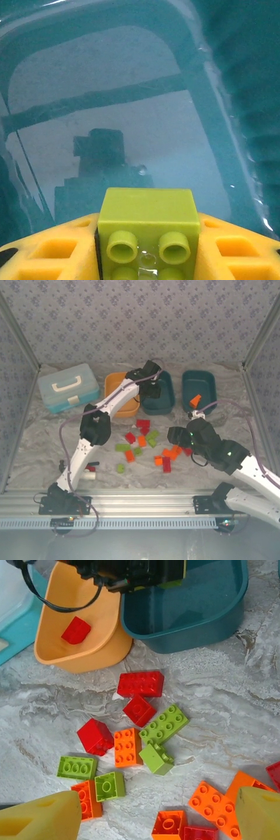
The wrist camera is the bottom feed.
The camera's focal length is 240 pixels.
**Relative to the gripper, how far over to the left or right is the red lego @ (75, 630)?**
Maybe 5.5 inches to the left.

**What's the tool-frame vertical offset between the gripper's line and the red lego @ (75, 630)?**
A correction of 0.6 inches up.

